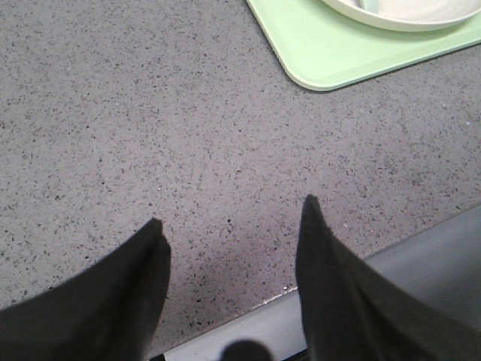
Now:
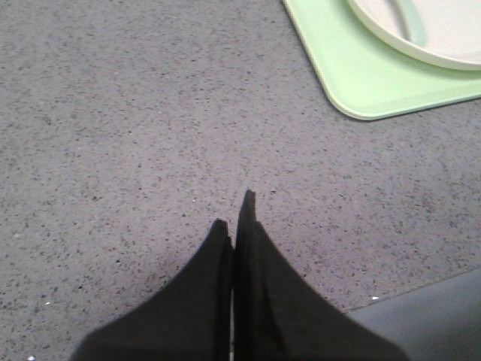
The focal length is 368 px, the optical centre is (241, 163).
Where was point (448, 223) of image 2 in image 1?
[411, 182]
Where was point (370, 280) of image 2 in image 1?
hidden
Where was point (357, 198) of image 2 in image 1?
[321, 168]
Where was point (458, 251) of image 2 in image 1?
[421, 208]
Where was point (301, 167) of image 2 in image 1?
[265, 144]
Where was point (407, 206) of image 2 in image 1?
[371, 170]
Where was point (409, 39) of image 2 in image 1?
[362, 6]
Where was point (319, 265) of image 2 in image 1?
[289, 236]
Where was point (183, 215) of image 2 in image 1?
[150, 204]
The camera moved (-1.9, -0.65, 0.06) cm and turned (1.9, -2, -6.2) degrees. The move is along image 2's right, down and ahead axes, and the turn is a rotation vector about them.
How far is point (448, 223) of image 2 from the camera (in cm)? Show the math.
Match in image 1: (411, 182)
Lens distortion: small
Corrected for the turn = (411, 182) rotated by (-1.9, 2, 6.2) degrees = (424, 214)
Shift in x = 424 - 448 = -24 px
Pixels from centre = 424 - 241 = 183 px
Depth = (focal length * move right - pixels from centre * move ahead) / shift = (368 * (-1.9) - 183 * 0.06) / (-24) = (-699.2 - 10.98) / (-24) = -710.18 / (-24) = 29.6 cm
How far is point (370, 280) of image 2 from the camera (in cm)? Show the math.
Match in image 1: hidden, so can't triangulate
Estimated depth: about 27.0 cm
